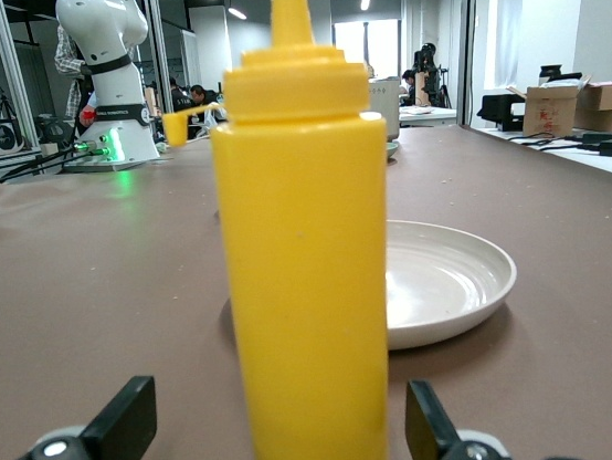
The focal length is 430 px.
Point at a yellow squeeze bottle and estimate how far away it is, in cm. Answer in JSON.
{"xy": [299, 156], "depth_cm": 9.5}
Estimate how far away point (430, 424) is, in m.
0.118
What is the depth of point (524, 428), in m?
0.183
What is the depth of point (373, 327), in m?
0.119
